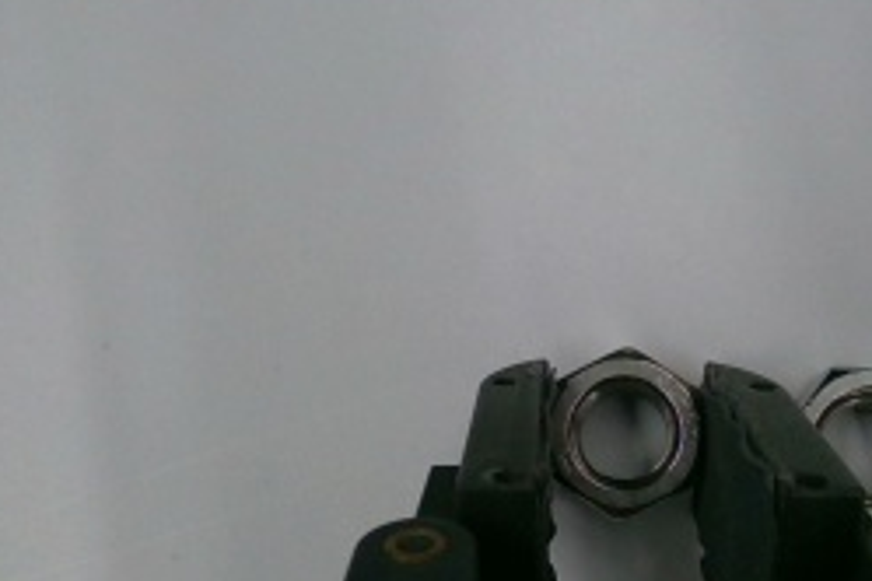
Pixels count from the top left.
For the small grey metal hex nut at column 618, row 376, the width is 1.8 cm.
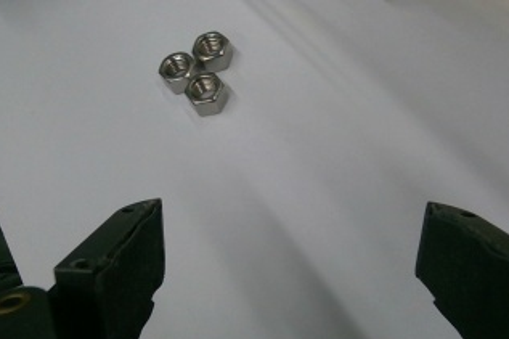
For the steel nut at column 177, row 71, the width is 2.4 cm.
